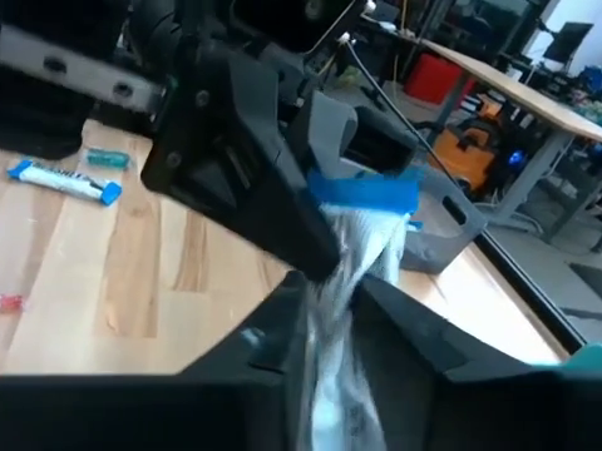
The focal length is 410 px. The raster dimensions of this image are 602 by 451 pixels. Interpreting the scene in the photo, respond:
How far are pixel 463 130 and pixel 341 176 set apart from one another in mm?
3131

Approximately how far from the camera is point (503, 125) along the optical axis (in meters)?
3.059

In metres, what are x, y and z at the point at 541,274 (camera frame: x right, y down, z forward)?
(1.495, 0.308, 2.531)

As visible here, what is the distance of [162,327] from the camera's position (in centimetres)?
30.3

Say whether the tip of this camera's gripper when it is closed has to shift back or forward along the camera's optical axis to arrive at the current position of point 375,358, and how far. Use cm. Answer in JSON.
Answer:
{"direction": "back", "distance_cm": 2.1}

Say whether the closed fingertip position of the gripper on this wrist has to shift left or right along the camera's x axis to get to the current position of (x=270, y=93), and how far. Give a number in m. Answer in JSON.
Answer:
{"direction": "left", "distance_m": 0.021}

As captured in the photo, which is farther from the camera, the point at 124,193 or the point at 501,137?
the point at 501,137

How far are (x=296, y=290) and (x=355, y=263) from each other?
0.024 meters

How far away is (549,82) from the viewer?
359.5 cm

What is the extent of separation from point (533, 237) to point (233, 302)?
10.482 feet

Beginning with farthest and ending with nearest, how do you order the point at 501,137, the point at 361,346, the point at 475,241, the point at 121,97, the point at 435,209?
the point at 501,137 > the point at 475,241 > the point at 435,209 > the point at 121,97 > the point at 361,346

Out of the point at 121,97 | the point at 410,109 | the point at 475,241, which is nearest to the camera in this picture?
the point at 121,97

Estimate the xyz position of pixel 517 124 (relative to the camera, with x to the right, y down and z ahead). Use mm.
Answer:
(1640, -765, 3075)

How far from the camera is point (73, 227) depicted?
352 millimetres

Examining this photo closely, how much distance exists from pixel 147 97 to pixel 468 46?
192.86 inches

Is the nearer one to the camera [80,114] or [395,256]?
[395,256]

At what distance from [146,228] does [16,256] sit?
105 mm

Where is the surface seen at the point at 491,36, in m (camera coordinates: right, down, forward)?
(1.988, -1.974, 4.229)

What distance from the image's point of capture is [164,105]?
0.443 ft

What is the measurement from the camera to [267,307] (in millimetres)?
82

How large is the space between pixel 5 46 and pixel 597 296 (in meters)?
3.176

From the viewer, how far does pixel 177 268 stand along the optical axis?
0.356 m

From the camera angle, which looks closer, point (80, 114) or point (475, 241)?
point (80, 114)

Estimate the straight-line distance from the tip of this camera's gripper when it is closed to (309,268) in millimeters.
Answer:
11

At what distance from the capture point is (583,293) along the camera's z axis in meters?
2.526

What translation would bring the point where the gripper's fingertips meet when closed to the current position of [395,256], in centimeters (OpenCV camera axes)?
(1.5, -0.9, 0.4)

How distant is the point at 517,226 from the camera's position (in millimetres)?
3002
